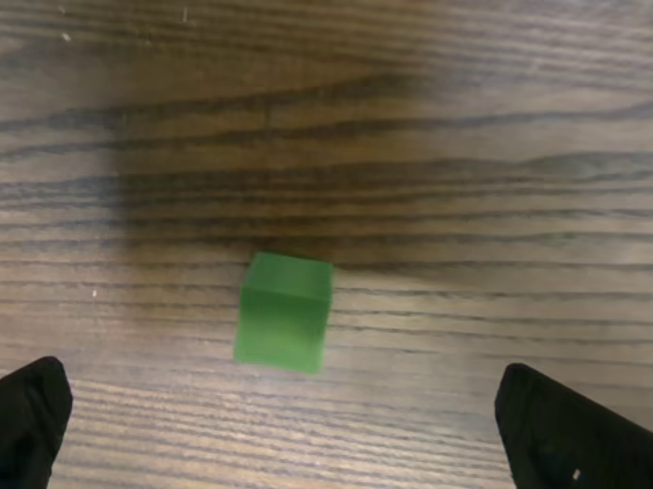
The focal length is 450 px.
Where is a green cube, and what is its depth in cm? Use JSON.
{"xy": [283, 311], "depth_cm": 12.0}
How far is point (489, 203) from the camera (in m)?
0.13
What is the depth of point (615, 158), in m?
0.12
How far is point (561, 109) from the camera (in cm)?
12.2
